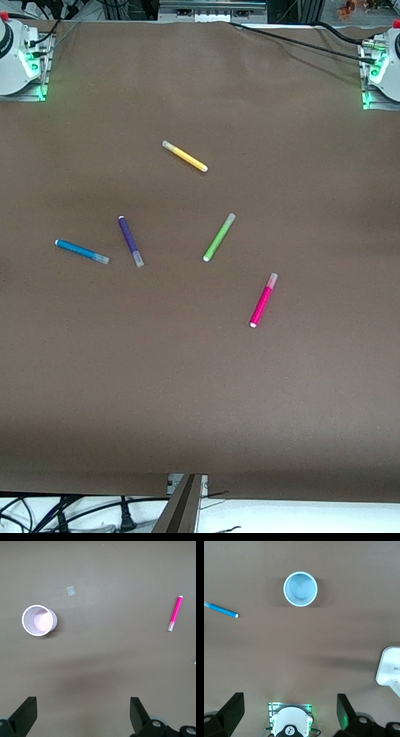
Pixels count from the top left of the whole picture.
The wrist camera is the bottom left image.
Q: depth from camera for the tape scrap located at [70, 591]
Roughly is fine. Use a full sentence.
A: The camera is separated from the tape scrap located at [70, 591] by 54cm.
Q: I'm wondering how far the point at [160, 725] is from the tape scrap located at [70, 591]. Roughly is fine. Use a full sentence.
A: The tape scrap located at [70, 591] and the point at [160, 725] are 51cm apart.
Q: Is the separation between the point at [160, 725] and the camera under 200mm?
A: Yep
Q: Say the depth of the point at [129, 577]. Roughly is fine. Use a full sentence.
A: The point at [129, 577] lies at roughly 55cm from the camera.
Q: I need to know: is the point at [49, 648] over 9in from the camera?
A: Yep
